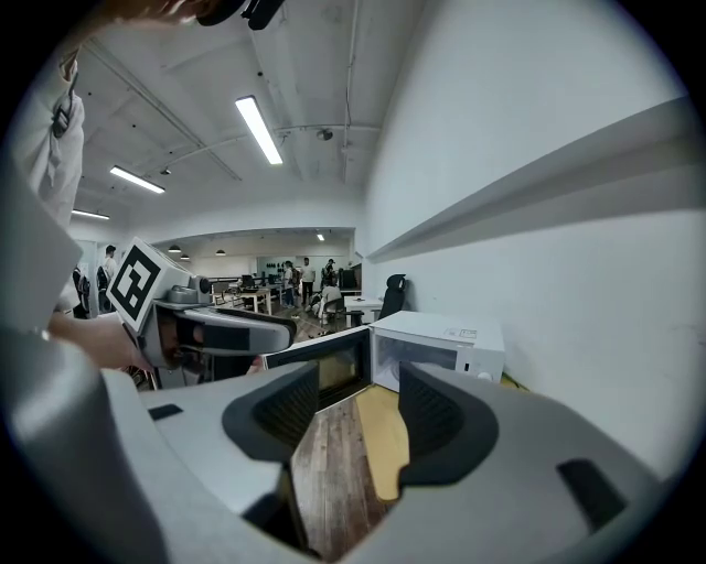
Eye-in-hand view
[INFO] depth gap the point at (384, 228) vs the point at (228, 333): 1.78m
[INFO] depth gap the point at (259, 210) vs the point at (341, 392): 2.51m
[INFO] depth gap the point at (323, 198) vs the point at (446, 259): 2.21m
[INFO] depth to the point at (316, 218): 3.24m
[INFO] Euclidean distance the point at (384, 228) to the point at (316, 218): 1.90m
